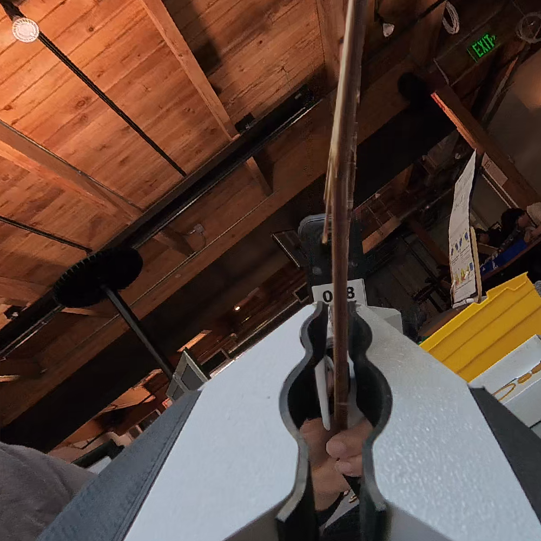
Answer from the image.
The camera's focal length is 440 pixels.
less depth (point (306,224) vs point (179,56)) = point (306,224)
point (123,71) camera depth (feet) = 11.5
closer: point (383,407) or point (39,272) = point (383,407)
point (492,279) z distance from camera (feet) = 14.4
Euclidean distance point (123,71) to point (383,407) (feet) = 12.4
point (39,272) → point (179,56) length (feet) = 8.6
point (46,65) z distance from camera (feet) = 10.4
